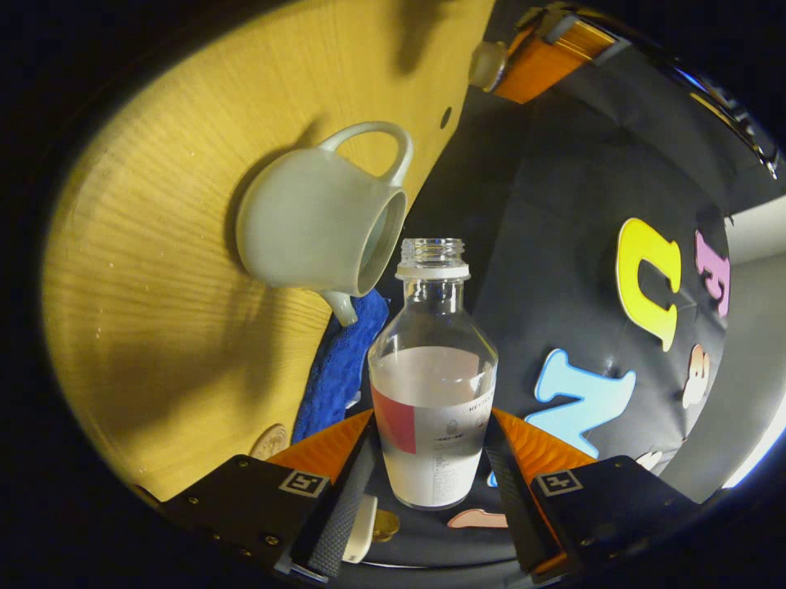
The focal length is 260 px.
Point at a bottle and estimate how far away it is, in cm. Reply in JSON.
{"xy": [432, 385], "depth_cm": 9.0}
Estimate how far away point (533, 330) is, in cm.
44.2
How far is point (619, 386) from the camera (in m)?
0.440
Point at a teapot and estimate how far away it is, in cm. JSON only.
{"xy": [309, 225], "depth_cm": 6.1}
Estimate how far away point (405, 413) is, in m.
0.092
